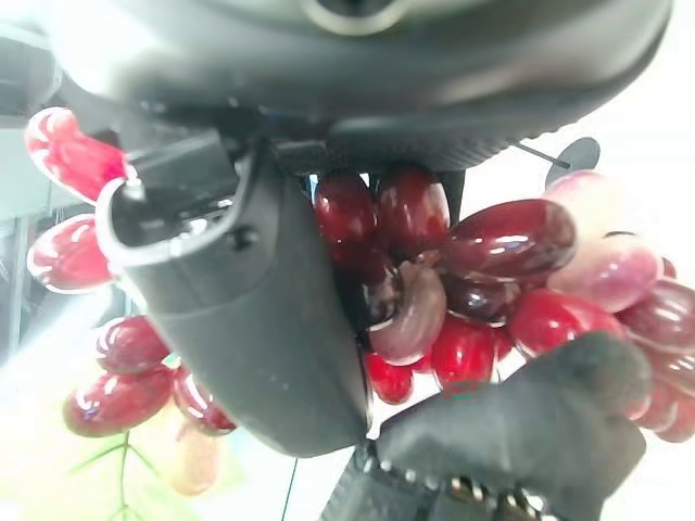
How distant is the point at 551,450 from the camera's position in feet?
0.265

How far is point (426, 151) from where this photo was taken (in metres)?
0.066

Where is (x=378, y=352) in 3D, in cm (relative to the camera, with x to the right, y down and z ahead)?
(0.8, 2.2, 8.7)

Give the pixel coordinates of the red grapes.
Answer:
[494,277]

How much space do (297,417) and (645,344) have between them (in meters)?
0.096

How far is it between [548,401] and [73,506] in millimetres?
154

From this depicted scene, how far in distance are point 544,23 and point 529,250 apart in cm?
4.5

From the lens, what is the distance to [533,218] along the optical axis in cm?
7.3

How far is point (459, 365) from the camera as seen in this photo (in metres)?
0.097

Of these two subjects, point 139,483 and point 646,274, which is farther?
point 139,483

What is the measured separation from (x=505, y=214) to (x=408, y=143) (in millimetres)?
32

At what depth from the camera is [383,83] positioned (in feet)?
0.145

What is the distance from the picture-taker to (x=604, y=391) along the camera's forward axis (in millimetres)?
77

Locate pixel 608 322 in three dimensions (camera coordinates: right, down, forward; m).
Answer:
(0.067, 0.014, 0.085)

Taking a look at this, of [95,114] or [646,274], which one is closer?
[95,114]

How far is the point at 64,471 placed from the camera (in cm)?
11.0

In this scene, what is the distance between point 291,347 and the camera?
2.48 inches

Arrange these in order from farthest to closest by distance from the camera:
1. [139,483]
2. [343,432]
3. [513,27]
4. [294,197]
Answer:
[139,483] > [343,432] > [294,197] > [513,27]
